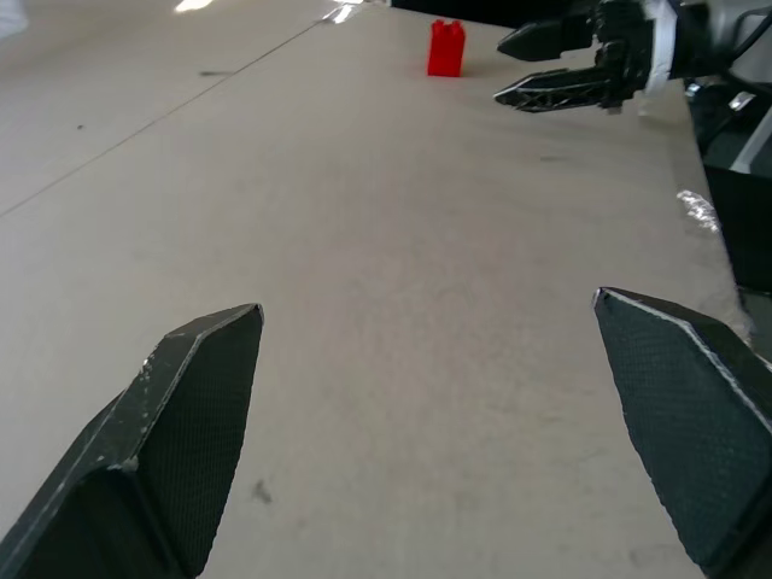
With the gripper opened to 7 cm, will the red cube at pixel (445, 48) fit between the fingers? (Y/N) Y
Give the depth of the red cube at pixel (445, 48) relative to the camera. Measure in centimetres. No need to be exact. Approx. 40 cm
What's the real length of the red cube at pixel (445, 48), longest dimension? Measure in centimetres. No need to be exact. Approx. 4 cm
